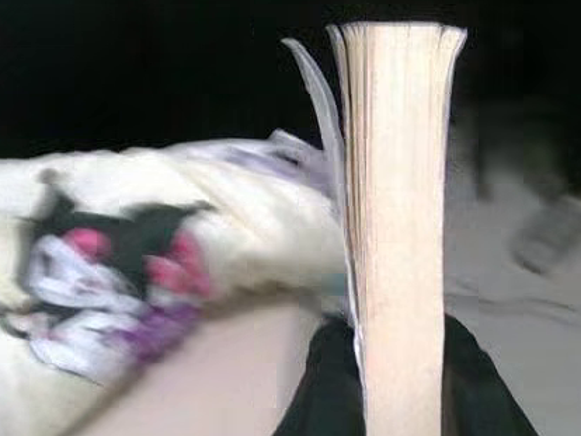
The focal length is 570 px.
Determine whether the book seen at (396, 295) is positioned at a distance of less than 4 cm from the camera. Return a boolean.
False
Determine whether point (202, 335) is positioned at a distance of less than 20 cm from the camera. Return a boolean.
False
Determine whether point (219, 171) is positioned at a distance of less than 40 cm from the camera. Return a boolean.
False
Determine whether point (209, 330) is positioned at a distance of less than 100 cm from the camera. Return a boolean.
True
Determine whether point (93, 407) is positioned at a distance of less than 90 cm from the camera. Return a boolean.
True
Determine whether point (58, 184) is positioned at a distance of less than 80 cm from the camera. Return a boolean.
True
